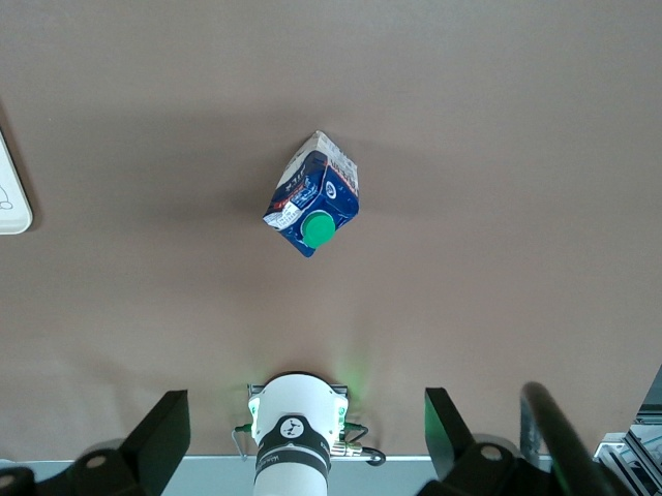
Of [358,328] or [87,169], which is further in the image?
[358,328]

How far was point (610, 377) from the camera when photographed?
749 millimetres

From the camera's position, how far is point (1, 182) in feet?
1.86

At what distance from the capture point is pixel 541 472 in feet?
0.34

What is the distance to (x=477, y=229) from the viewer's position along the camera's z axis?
0.61 metres

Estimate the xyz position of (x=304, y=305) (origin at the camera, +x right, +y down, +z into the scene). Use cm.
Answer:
(-4.8, 9.4, 67.2)

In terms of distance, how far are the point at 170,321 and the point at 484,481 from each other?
2.215 feet

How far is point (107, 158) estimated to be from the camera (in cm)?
55.8

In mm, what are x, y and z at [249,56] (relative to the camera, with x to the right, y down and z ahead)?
(-105, -243, 500)

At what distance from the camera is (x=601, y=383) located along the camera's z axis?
758mm

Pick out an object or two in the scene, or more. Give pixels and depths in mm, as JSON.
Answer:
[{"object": "milk", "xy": [316, 196], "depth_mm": 375}, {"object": "tray", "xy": [10, 196], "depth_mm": 576}]

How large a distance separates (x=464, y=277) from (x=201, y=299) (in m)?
0.43

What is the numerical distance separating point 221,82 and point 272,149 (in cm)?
10.6

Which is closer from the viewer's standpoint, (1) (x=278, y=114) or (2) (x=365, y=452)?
(1) (x=278, y=114)

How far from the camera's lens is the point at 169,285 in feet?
2.14

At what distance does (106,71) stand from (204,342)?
444mm

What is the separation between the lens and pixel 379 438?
0.82 meters
